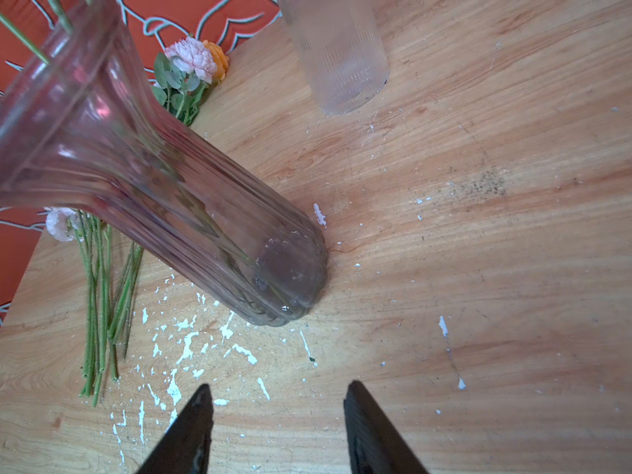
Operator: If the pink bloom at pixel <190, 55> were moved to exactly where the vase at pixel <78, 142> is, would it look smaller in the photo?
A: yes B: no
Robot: B
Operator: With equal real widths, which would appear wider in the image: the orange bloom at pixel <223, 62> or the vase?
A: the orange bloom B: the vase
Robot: B
